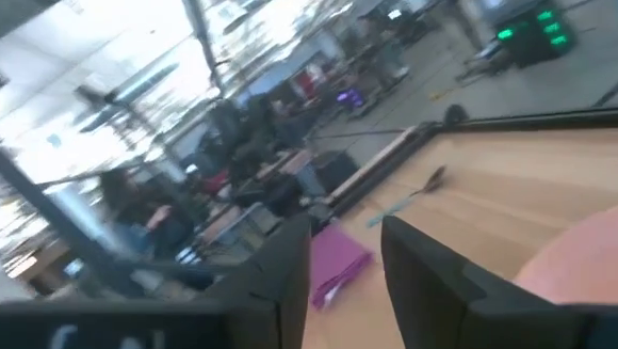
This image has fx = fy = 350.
Going by depth from the camera, is the surface at 590,163 the nearer one relative to the surface at 416,248?

No

Is the camera more than 600 cm away from the surface at 44,83?

No

Judge whether the surface at 399,285 lies more than 5 cm away from the camera.

Yes

Camera distance of the surface at 195,83? [centimetres]

Its depth is about 395.9 cm.

Let me check the distance from the surface at 44,83 to the surface at 415,184. [centimetres]

Approximately 405.7 cm.

